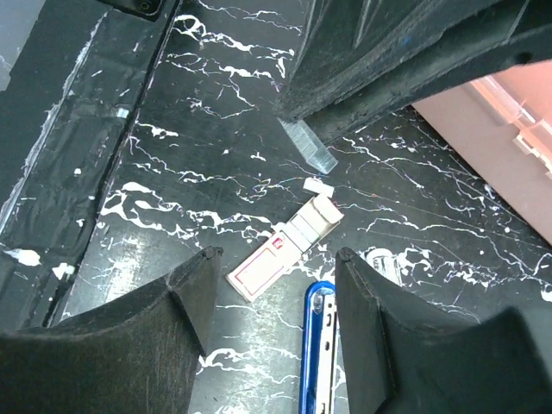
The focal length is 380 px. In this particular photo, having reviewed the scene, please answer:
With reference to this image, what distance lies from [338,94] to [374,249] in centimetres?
29.9

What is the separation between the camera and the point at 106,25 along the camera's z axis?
0.413 meters

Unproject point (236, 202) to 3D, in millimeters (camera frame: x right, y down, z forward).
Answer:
(-40, -5, 392)

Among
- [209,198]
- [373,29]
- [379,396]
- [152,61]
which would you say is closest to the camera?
[379,396]

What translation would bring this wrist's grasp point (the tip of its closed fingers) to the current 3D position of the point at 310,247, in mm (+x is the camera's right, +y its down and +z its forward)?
(36, 23, 240)

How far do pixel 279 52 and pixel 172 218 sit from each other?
0.230 m

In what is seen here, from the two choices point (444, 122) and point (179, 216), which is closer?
point (179, 216)

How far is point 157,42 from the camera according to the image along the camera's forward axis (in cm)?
41.9

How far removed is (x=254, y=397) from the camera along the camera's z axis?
35.2cm

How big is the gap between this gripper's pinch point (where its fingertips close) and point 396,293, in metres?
0.064

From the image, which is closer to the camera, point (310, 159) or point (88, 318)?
point (88, 318)

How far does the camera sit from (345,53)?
0.125m

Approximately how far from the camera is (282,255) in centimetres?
36.5

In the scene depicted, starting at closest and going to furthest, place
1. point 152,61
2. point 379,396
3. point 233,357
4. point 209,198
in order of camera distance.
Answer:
1. point 379,396
2. point 233,357
3. point 209,198
4. point 152,61

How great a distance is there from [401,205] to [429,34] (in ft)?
1.088

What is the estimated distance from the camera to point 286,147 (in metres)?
0.415

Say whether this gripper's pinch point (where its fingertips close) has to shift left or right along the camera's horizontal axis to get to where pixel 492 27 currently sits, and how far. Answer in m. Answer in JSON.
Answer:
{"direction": "right", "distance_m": 0.069}

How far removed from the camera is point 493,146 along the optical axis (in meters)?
0.383

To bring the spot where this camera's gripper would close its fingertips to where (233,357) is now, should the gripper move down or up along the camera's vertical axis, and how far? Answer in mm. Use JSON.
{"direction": "down", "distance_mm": 125}

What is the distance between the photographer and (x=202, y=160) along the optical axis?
39.6 cm

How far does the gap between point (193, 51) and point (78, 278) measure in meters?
0.266

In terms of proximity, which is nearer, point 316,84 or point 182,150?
point 316,84

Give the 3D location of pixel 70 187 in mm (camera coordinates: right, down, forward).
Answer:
(-198, -19, 370)

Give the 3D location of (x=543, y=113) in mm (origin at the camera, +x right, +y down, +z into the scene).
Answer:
(239, -84, 320)

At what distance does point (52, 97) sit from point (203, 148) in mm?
157

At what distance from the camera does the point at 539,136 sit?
332 mm

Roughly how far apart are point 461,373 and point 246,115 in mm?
395
